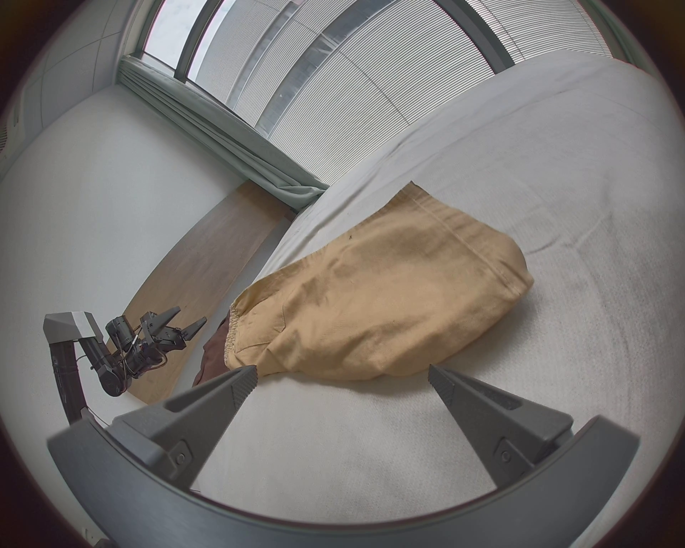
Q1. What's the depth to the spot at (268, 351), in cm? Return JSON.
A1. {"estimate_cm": 23.5}

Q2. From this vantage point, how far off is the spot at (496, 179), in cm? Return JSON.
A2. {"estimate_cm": 15.0}

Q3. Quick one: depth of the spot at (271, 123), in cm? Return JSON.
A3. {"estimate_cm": 94.8}

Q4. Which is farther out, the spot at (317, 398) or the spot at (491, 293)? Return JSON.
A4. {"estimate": "spot at (317, 398)"}

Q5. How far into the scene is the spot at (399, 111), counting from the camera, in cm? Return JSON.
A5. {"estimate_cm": 75.6}

